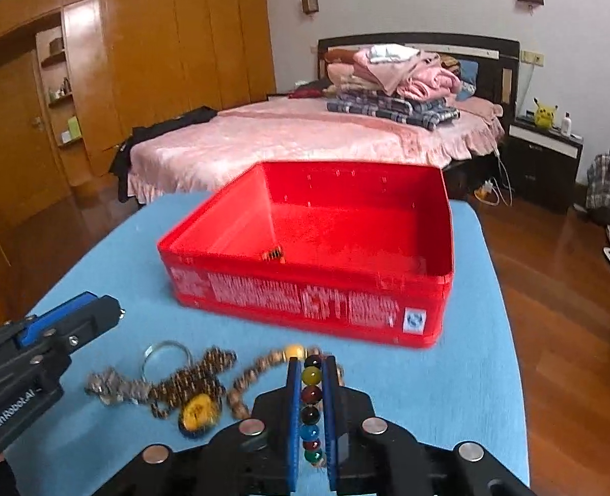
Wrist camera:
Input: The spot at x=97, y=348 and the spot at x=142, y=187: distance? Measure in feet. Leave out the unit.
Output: 4.7
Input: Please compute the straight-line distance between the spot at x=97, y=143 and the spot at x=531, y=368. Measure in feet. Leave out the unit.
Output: 11.6
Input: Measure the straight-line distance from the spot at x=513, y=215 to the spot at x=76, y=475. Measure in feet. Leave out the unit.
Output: 6.2
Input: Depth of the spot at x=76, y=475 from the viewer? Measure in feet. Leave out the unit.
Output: 0.5
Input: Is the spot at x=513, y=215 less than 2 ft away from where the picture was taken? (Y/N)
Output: N.
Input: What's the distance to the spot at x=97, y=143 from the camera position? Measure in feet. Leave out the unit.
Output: 8.1
